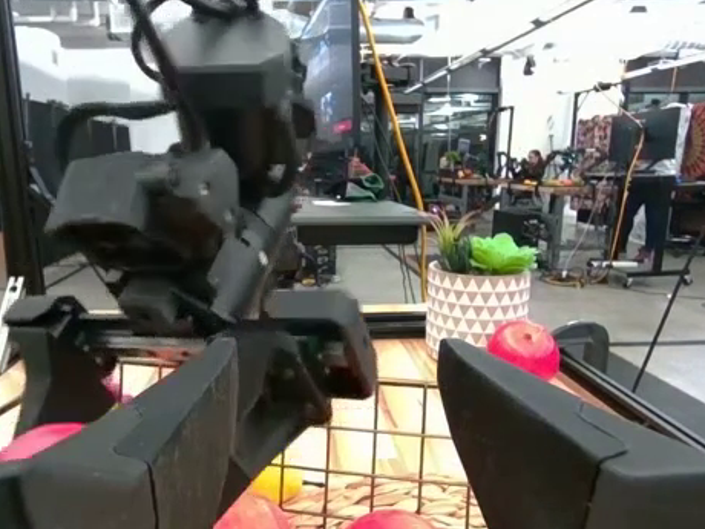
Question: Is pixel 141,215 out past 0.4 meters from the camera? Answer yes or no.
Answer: no

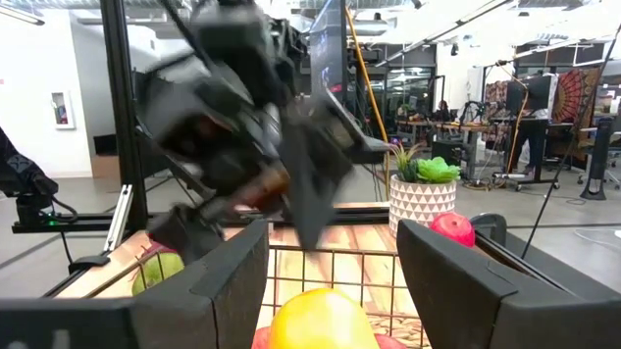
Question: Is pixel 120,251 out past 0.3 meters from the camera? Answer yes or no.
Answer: yes

